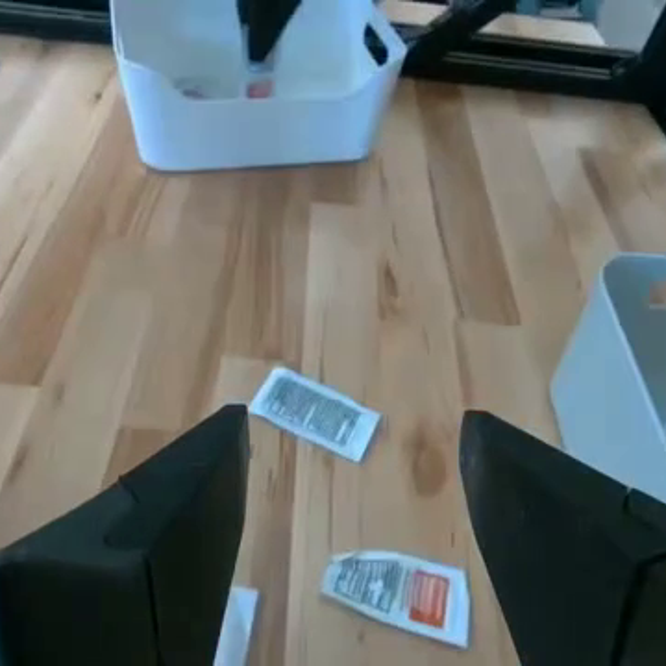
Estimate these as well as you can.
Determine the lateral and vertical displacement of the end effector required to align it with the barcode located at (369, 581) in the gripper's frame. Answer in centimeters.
right: 1.3 cm and down: 13.0 cm

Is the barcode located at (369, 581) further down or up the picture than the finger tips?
down

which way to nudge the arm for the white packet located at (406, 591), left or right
right

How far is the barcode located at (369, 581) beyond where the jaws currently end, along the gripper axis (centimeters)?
about 10.9 cm

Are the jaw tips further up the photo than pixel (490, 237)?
no

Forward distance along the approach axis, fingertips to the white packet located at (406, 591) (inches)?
about 4.2 in

